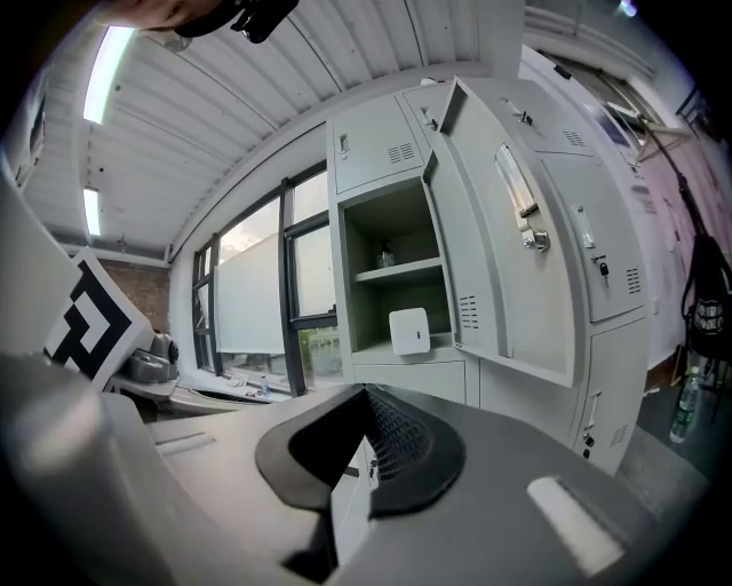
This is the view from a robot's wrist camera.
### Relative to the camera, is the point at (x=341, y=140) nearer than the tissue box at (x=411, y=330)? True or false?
false

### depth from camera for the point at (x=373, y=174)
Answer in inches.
16.5 inches

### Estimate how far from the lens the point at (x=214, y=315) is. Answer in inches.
82.0 inches

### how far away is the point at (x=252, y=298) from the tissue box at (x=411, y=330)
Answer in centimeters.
189.2 centimeters

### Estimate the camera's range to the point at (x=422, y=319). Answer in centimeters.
33.2 centimeters

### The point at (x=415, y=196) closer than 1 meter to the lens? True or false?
true

